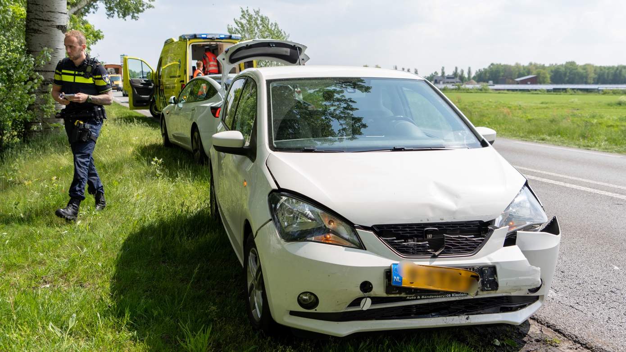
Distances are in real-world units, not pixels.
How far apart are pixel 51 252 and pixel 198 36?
33.4ft

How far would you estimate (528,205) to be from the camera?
297cm

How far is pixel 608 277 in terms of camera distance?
411 centimetres

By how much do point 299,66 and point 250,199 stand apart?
5.73ft

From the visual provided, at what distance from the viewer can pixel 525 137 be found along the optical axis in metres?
16.0

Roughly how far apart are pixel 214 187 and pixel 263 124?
1.68m

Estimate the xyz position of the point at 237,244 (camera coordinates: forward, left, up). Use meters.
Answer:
(3.71, 0.53, -0.47)

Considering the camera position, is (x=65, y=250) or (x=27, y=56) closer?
(x=65, y=250)

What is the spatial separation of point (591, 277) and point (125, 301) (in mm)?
3422

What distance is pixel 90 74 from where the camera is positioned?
538 centimetres

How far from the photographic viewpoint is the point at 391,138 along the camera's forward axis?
3.66 meters

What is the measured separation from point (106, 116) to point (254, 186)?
10.7ft

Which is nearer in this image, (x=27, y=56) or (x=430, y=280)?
(x=430, y=280)

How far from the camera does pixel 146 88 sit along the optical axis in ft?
59.2

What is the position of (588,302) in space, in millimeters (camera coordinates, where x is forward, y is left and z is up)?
(3678, -1892, -868)

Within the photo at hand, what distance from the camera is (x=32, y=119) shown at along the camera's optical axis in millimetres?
9695

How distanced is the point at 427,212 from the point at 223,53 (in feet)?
21.9

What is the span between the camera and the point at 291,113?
3.79m

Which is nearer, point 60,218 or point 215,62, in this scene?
point 60,218

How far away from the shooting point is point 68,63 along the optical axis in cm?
536

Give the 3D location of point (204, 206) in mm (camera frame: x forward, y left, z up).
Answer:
(5867, 1187, -338)

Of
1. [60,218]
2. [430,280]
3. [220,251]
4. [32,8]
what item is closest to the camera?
[430,280]

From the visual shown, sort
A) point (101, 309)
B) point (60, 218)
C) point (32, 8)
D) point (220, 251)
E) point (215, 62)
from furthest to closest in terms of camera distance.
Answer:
point (215, 62) → point (32, 8) → point (60, 218) → point (220, 251) → point (101, 309)
